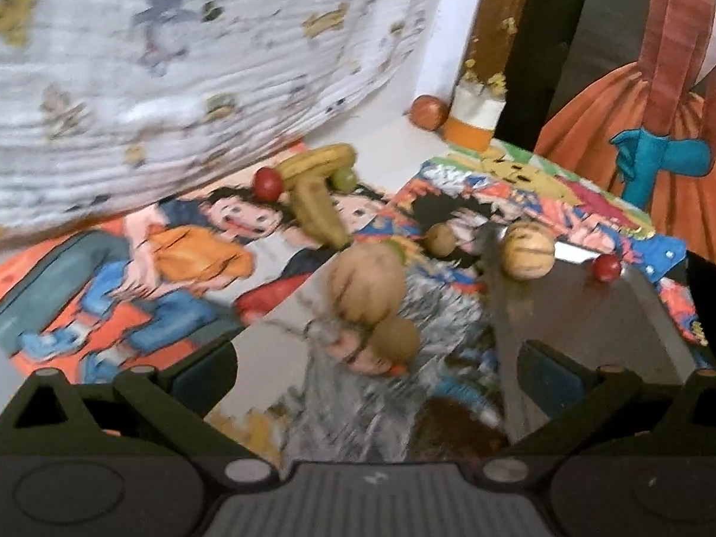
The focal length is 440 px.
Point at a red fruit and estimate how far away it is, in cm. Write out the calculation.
Location: (267, 183)
Edges: (264, 166), (270, 202)
Size in pixels = sqrt((270 - 264)^2 + (202 - 166)^2) = 36 px
Actual size ≈ 3.3 cm
Distance = focal length * actual size / size in pixels = 440 * 3.3 / 36 = 40.3 cm
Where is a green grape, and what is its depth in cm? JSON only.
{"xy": [346, 180], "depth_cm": 43.5}
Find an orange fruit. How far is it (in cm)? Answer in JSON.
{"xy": [427, 111], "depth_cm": 72.4}
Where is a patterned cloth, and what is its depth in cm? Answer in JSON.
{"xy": [136, 3], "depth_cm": 20.0}
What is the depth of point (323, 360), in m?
0.24
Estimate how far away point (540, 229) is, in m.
0.36
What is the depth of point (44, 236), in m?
0.23
